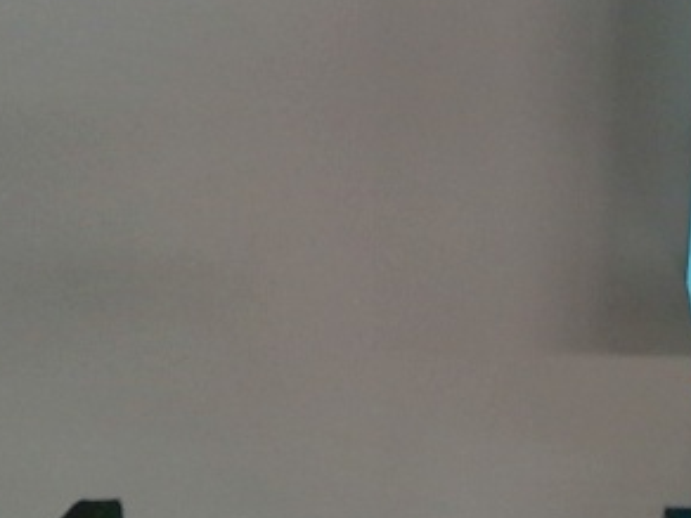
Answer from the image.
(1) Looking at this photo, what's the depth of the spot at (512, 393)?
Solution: ~58.0 cm
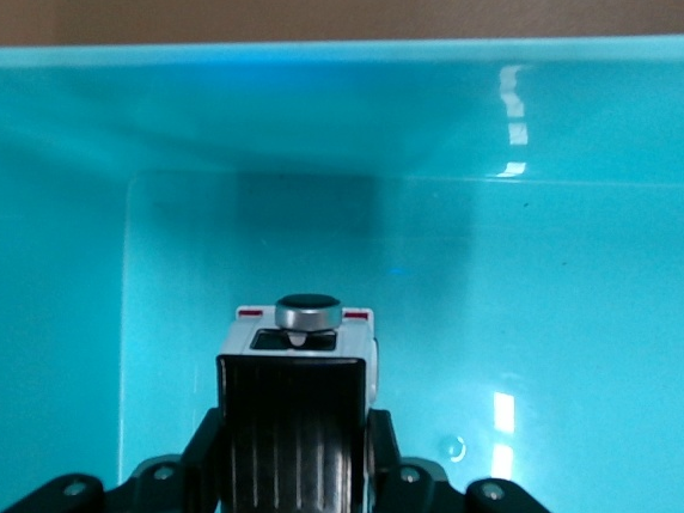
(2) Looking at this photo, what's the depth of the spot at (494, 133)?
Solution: ~13.6 cm
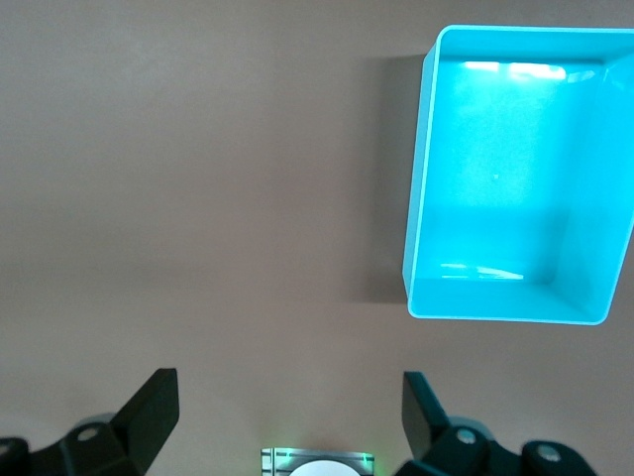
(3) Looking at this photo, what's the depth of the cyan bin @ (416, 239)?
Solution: ~43.9 cm
